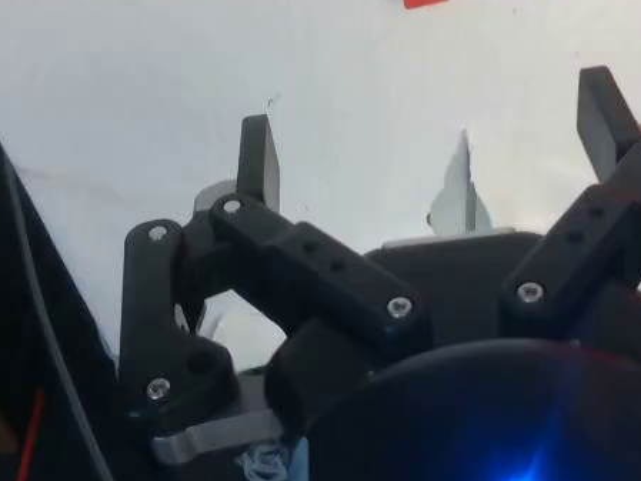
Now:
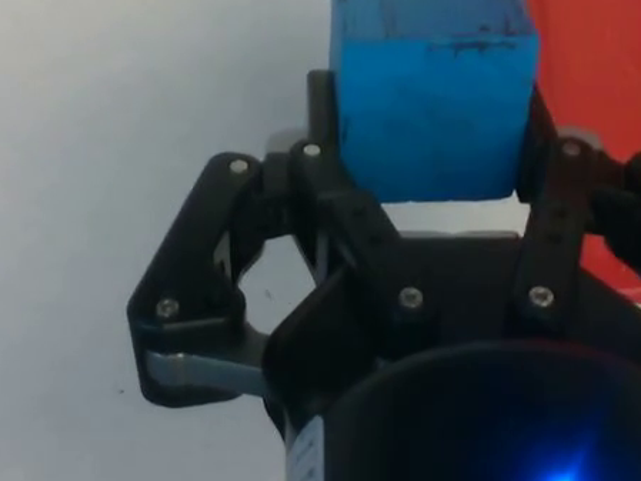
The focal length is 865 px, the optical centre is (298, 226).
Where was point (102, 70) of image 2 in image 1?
out of view
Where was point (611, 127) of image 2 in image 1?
out of view
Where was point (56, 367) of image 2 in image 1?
out of view
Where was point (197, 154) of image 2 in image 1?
out of view
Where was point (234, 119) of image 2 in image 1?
out of view
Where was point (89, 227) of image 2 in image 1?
out of view
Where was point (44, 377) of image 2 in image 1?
out of view
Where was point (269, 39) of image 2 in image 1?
out of view
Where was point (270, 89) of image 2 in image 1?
out of view
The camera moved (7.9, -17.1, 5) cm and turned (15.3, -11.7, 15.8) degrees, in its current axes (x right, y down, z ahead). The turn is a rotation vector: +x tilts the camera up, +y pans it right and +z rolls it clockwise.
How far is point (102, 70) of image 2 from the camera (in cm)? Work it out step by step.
Match in image 1: out of view, so can't triangulate
Estimated depth ≈ 40.4 cm
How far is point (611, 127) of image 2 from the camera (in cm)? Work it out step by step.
Match in image 1: out of view, so can't triangulate
Estimated depth ≈ 42.2 cm
